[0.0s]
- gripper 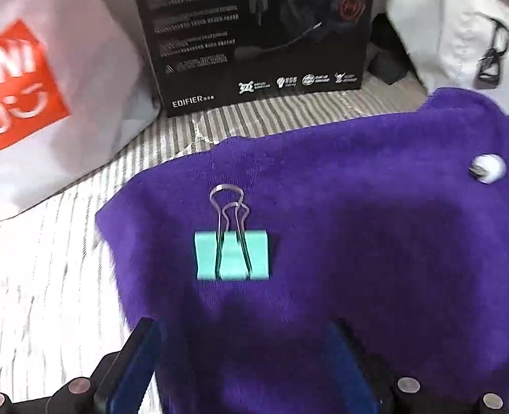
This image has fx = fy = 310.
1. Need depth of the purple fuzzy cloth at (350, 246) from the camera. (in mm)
188
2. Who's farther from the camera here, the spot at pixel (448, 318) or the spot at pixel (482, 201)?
spot at pixel (482, 201)
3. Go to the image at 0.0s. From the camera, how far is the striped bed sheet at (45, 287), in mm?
186
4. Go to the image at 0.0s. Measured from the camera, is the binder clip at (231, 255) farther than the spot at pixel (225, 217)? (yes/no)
No
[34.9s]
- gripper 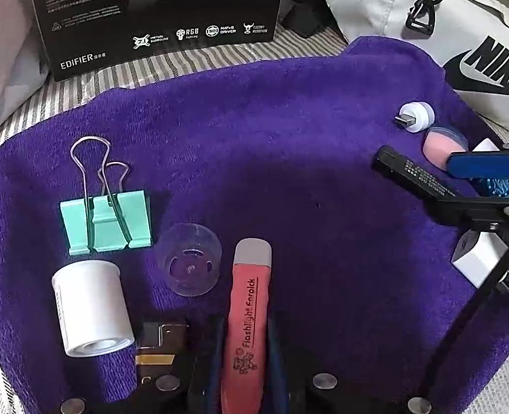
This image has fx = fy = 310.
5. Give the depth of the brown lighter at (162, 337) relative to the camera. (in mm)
108
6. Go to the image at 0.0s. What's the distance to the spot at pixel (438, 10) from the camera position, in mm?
224
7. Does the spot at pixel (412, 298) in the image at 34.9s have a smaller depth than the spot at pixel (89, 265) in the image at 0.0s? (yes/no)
Yes
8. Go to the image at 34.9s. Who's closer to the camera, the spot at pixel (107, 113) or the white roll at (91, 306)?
white roll at (91, 306)
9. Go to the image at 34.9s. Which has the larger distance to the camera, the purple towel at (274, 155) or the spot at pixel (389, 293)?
purple towel at (274, 155)
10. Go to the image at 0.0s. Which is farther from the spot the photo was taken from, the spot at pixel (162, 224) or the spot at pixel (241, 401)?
spot at pixel (162, 224)
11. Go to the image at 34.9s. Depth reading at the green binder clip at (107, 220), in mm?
128
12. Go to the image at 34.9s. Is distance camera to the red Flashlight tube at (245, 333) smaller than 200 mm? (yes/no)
Yes
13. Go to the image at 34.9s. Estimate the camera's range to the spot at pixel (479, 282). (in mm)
143
